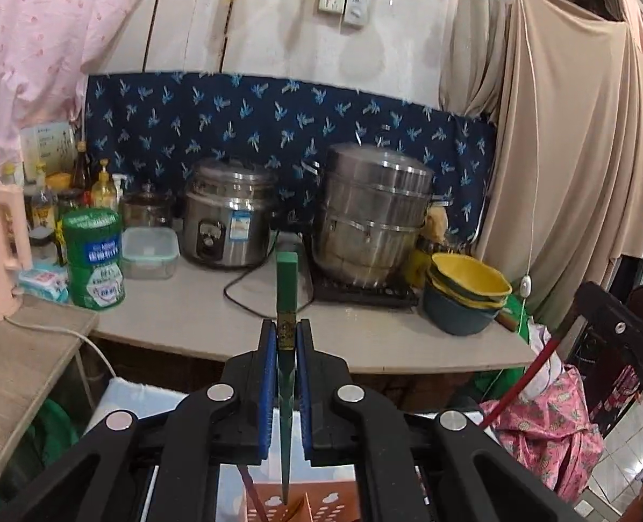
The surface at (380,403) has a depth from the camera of 3.0 inches.
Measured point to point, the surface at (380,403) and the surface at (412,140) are 42.7 inches apart.
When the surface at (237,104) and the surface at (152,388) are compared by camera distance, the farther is the surface at (237,104).
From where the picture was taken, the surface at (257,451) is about 2.5 inches away.
